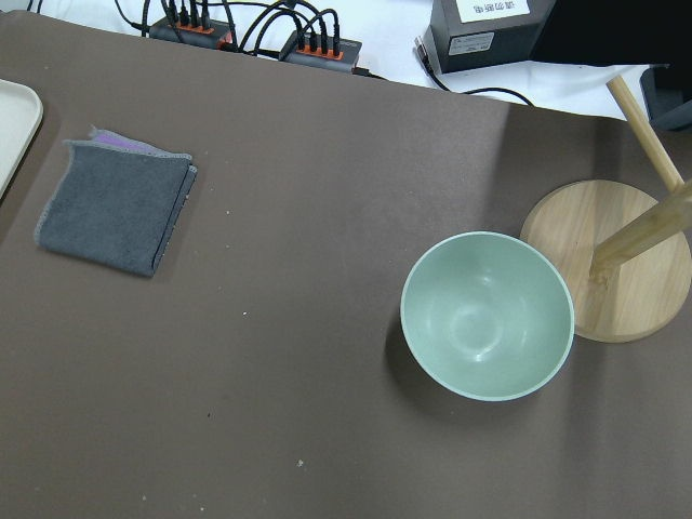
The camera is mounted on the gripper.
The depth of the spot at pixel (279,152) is 51 cm.
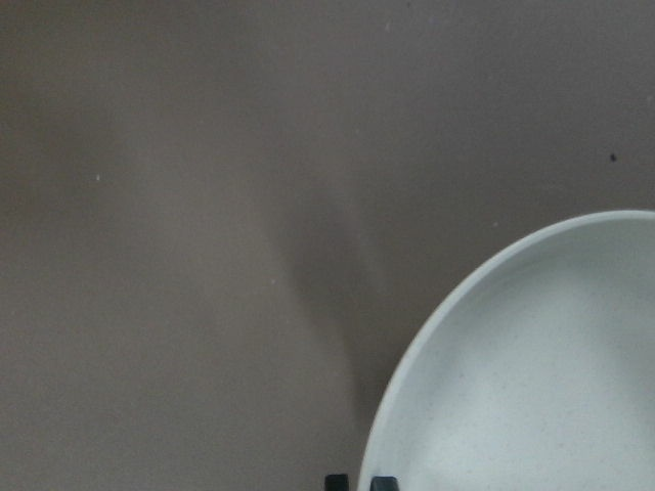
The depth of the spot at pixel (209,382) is 18 cm.
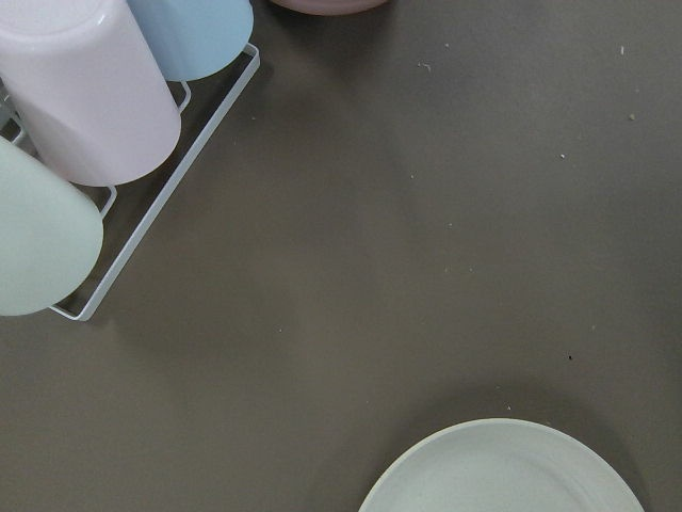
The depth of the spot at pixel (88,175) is 25 cm.
